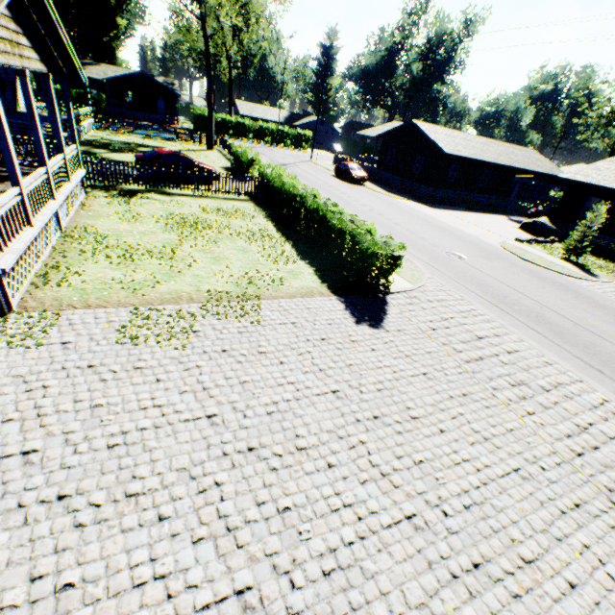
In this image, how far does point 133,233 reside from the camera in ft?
37.5

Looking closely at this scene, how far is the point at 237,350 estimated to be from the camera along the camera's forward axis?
23.0 ft

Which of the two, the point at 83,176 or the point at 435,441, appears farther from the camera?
the point at 83,176

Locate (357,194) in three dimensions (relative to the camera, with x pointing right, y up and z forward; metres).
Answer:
(4.43, 9.93, 27.03)

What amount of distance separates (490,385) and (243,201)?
624 inches

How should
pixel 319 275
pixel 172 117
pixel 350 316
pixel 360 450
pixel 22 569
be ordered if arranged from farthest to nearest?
pixel 172 117
pixel 319 275
pixel 350 316
pixel 360 450
pixel 22 569

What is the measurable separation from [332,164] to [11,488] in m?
46.0

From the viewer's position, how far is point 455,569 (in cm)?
409

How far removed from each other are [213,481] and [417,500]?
3.13 m

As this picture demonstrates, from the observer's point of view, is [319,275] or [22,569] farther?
[319,275]

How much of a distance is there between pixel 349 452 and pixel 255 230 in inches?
443

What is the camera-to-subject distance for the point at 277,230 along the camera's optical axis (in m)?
14.8

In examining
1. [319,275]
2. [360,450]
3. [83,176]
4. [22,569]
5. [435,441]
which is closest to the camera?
[22,569]

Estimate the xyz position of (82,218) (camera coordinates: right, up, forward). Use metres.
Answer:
(-8.66, 3.41, 11.81)

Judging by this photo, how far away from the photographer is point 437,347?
8.58 m

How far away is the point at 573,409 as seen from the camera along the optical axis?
284 inches

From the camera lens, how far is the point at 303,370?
682cm

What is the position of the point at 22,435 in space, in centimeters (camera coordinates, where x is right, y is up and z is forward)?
(-423, -190, 456)

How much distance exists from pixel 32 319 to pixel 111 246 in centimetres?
415

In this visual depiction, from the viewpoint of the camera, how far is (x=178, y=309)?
782cm

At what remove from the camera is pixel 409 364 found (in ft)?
25.2

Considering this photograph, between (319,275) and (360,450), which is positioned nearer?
(360,450)

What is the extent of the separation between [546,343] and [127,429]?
1166cm
